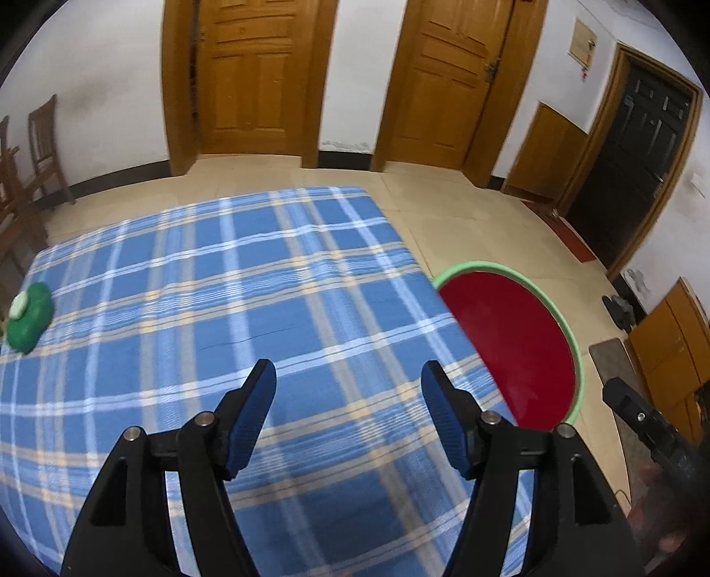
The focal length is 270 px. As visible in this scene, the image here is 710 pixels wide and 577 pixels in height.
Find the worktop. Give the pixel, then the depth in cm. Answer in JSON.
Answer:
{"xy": [200, 289], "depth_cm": 22.6}

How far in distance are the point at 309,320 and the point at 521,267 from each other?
145.3cm

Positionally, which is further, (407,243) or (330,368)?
(407,243)

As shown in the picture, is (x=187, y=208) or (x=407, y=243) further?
(x=407, y=243)

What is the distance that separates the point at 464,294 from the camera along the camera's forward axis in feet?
1.139

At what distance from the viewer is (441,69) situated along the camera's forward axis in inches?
52.30

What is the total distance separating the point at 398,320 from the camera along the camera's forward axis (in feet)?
0.770

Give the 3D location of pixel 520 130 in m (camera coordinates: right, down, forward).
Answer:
(1.284, -1.242, 1.499)

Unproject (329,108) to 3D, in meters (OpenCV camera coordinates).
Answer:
(-0.129, -1.080, 1.324)

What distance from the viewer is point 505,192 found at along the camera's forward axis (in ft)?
6.395

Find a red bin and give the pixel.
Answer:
(510, 337)

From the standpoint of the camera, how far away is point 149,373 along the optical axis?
16.5 centimetres

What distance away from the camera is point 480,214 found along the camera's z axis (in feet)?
5.201

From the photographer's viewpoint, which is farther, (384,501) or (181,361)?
(181,361)

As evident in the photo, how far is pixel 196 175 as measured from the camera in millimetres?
1431

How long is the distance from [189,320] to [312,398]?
124 mm

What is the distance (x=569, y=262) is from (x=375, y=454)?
6.700 feet

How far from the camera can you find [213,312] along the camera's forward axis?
0.213 metres

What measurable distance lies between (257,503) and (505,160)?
236.5cm
